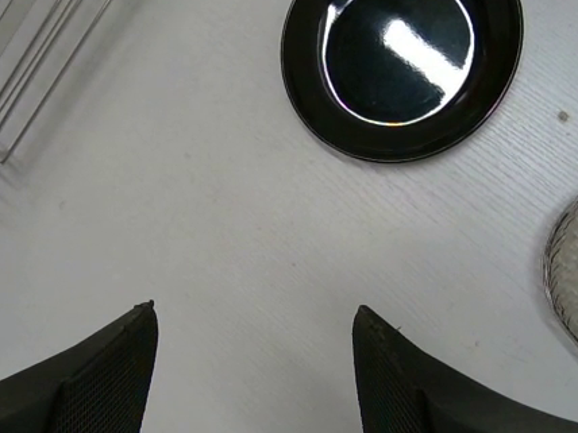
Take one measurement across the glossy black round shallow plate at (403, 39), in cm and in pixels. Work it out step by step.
Real span ≈ 15.0 cm
Edges: (282, 43), (520, 43)
Span in pixels = 520 - 282 = 238 px
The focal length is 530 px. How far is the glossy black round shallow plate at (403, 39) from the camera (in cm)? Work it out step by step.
Distance = focal length × real span / span in pixels = 530 × 15.0 / 238 = 33.4 cm
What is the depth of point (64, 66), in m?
0.429
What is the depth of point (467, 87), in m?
0.331
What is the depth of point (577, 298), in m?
0.321
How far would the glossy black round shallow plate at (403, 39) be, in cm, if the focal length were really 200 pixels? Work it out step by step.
Distance = focal length × real span / span in pixels = 200 × 15.0 / 238 = 12.6 cm
